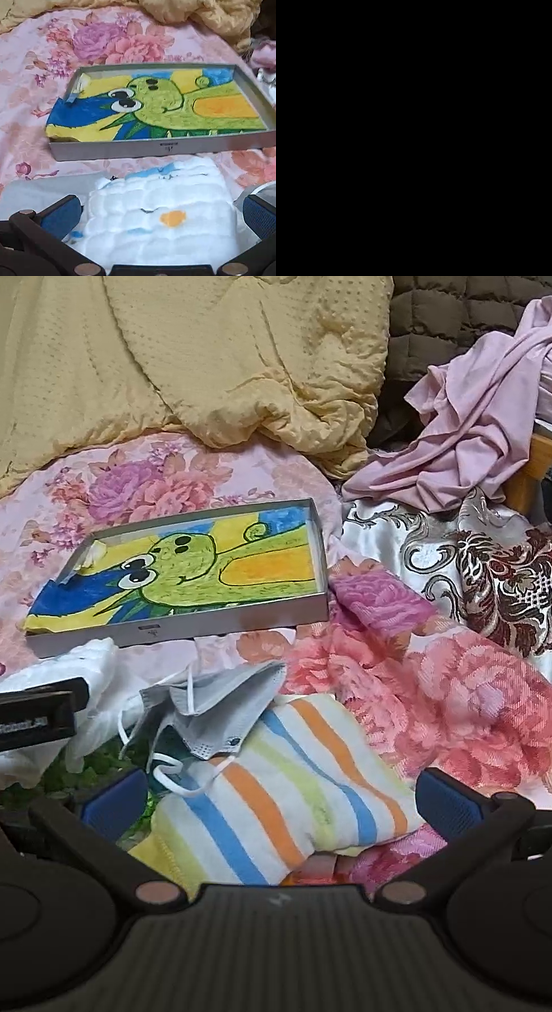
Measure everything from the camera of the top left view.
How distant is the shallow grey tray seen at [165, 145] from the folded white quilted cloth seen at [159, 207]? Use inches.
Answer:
8 in.
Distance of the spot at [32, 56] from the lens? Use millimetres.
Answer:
517 mm.
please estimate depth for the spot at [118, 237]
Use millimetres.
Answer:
139 mm.
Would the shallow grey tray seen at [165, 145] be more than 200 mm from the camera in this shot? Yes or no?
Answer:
Yes.
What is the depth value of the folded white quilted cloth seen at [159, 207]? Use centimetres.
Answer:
16 cm.
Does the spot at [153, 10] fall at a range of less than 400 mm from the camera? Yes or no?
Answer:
No.
